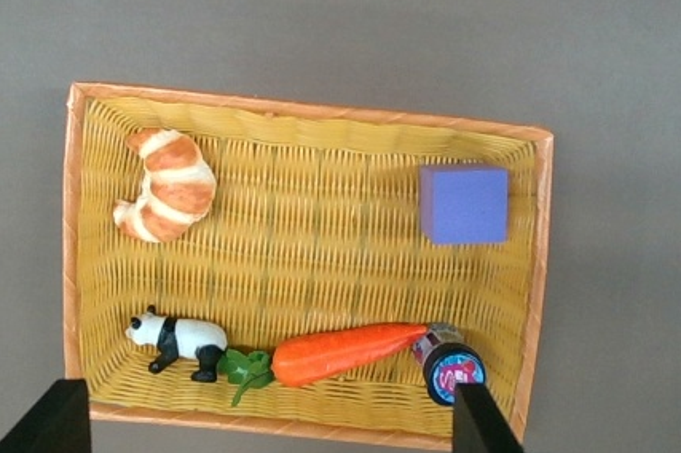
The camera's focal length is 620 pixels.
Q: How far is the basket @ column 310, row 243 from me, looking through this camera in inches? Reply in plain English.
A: The depth is 22.4 in.
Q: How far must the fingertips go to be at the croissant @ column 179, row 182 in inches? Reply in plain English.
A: roughly 14.4 in
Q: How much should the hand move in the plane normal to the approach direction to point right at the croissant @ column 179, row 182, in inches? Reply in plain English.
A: Move the gripper 3.9 in left and 1.3 in up.
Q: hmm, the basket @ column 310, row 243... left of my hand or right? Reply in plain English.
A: Right, I think.
